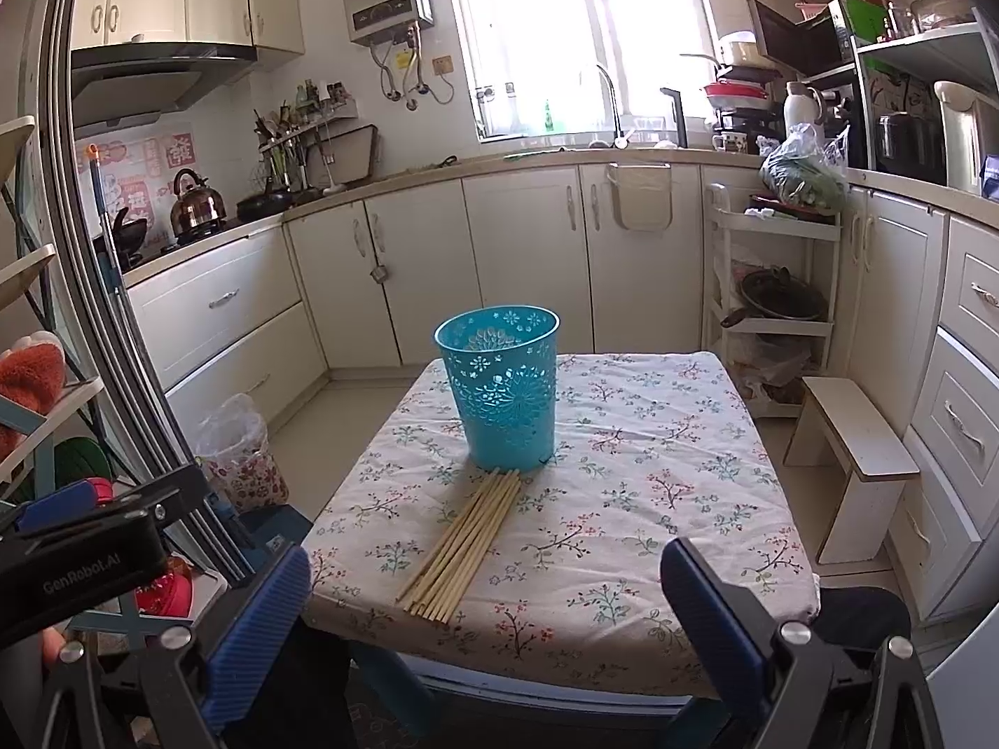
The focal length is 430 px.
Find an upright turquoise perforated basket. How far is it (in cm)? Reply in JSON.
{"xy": [502, 386], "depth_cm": 41.3}
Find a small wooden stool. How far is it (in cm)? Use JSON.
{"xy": [851, 462], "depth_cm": 60.0}
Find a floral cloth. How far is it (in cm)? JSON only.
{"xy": [648, 490], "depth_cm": 42.1}
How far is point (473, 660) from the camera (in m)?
0.327
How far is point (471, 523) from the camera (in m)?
0.420
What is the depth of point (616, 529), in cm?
38.5
